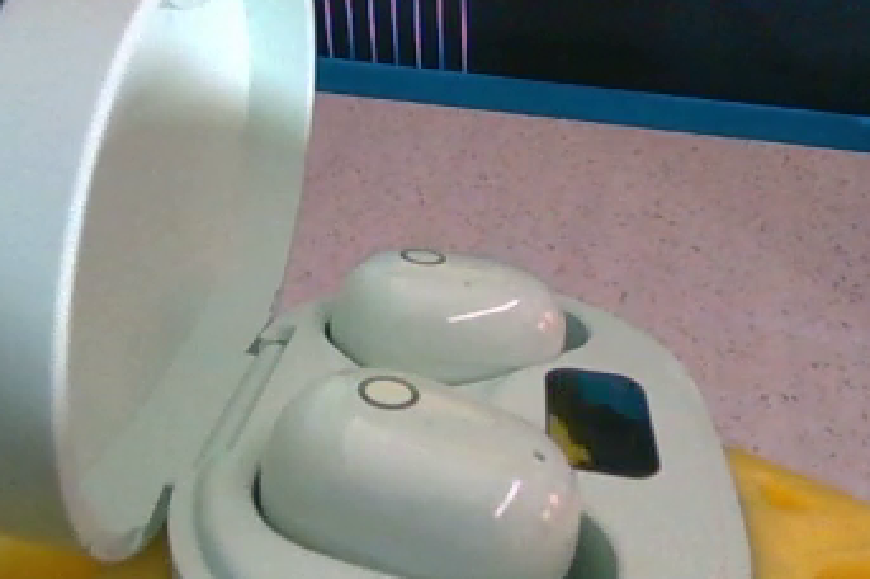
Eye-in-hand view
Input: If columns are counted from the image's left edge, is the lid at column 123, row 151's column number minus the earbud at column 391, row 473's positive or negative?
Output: Negative
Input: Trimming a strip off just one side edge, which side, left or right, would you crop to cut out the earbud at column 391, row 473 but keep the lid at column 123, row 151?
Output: Right
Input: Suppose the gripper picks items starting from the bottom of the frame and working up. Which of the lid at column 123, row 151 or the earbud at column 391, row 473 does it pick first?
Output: The earbud
